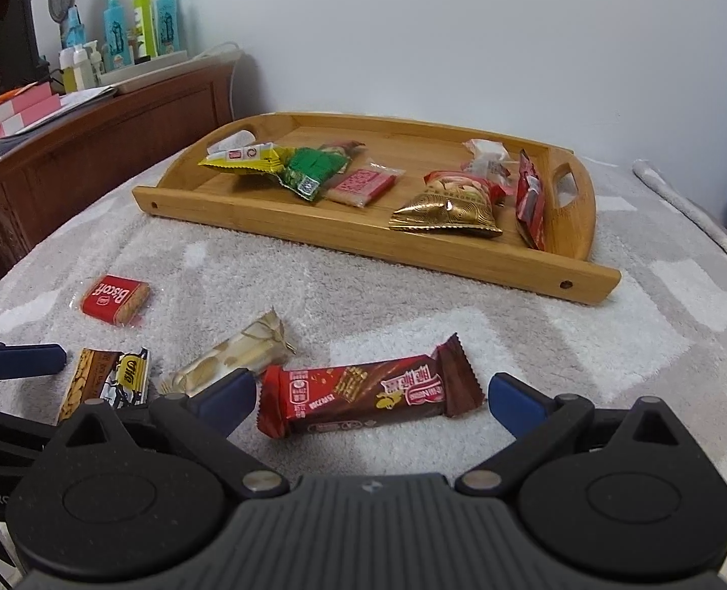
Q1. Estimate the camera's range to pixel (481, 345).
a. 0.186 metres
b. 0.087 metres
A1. a. 0.186 metres

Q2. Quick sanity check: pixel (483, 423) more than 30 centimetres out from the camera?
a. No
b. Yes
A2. a. No

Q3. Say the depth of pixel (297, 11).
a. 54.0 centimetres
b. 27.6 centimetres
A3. a. 54.0 centimetres

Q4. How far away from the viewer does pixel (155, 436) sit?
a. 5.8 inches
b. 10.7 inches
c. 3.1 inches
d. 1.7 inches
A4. c. 3.1 inches

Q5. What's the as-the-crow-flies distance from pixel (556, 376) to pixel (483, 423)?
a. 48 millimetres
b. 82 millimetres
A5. a. 48 millimetres

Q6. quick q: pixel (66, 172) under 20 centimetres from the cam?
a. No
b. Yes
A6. a. No

